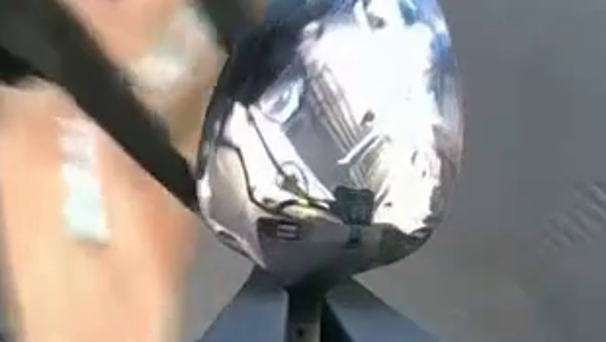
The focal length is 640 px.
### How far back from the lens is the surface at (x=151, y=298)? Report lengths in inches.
roughly 14.5 inches

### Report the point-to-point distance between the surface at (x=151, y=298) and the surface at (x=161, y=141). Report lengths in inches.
roughly 9.8 inches

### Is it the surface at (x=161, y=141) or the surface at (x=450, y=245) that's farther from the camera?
the surface at (x=450, y=245)

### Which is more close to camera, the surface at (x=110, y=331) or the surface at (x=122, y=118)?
the surface at (x=122, y=118)

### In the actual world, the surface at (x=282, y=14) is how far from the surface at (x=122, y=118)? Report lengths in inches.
roughly 1.9 inches

